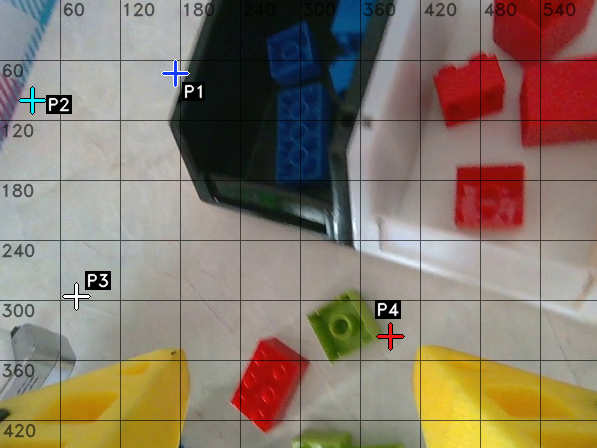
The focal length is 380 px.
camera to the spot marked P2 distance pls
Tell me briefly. 46.2 centimeters from the camera.
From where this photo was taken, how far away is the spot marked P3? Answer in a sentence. It's roughly 36.4 centimeters from the lens.
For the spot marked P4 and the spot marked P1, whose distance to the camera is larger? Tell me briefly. Looks like the spot marked P1.
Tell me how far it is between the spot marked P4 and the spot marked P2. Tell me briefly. Straight line: 50.1 centimeters.
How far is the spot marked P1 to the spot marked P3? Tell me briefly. Approximately 23.5 centimeters.
